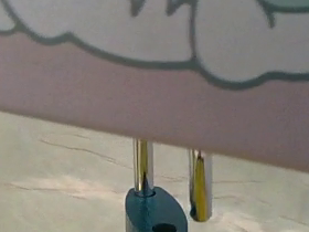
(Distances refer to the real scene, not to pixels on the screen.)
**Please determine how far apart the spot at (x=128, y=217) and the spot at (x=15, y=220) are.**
8.2 centimeters

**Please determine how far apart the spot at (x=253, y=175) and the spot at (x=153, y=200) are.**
4.6 centimeters

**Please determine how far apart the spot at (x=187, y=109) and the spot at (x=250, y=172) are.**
8.4 centimeters

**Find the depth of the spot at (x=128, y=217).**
8.5 centimeters

